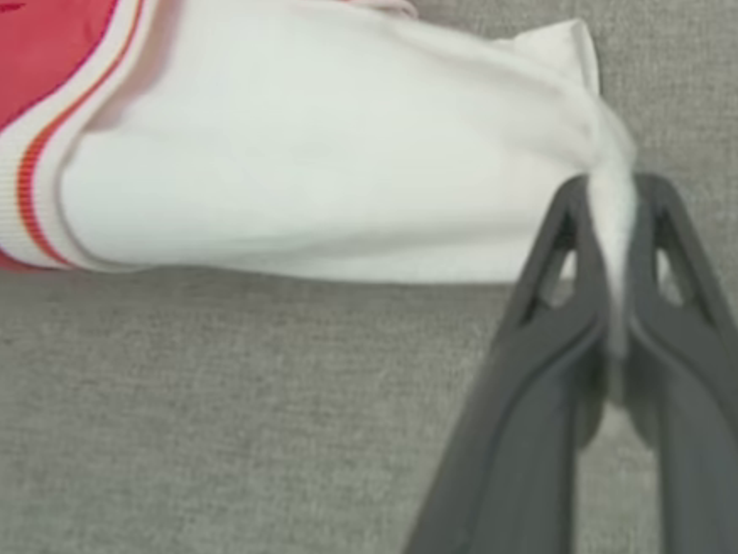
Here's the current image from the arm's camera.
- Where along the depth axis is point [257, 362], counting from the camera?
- That's 18.6 centimeters.
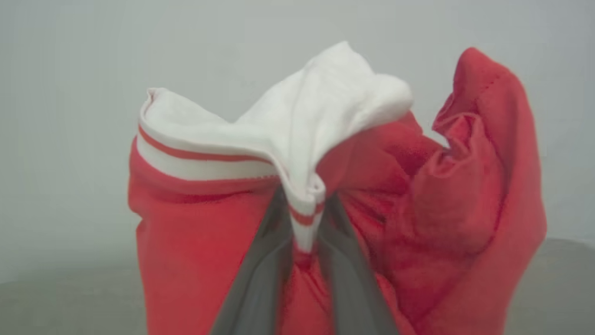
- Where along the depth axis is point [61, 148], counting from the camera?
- That's 47.6 centimeters.
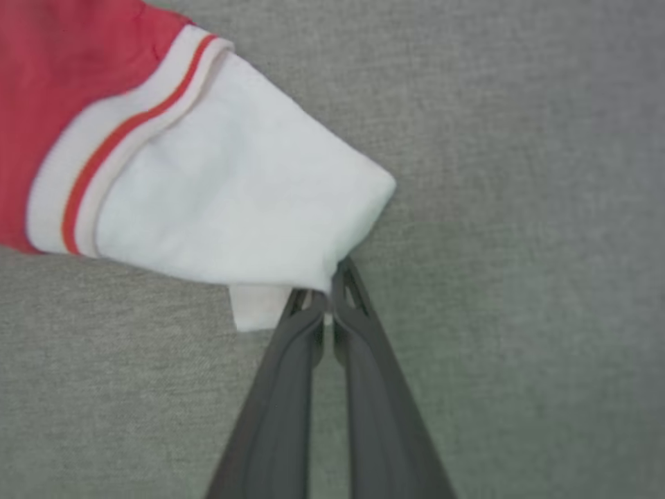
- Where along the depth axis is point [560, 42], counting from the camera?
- That's 10.8 centimeters.
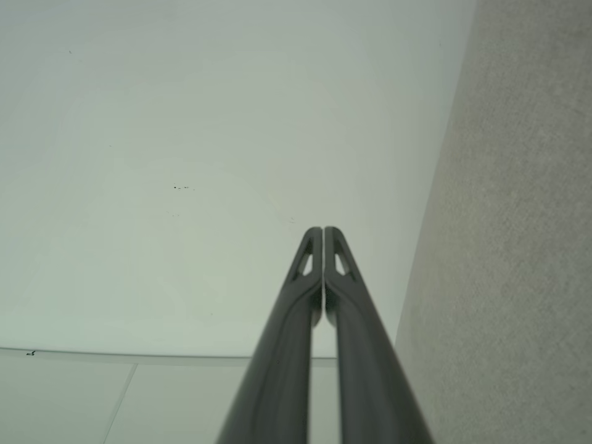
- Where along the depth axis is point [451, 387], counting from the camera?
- That's 31.0 centimeters.
